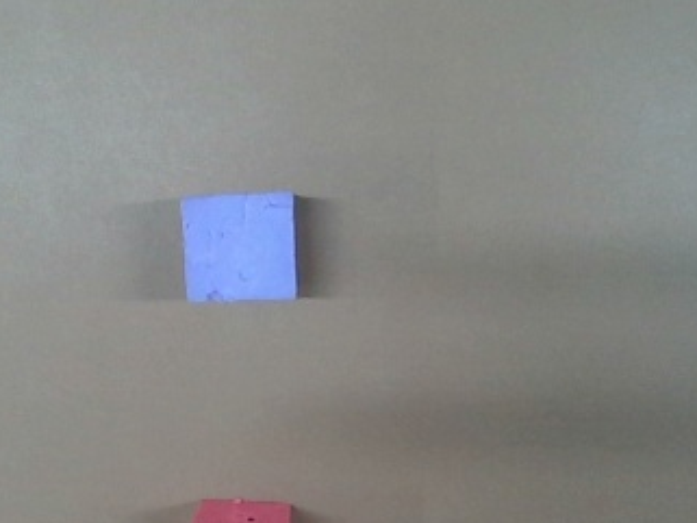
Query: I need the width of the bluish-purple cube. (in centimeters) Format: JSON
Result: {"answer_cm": 6.0}
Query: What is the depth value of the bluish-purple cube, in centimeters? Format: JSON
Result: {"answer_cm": 46.5}
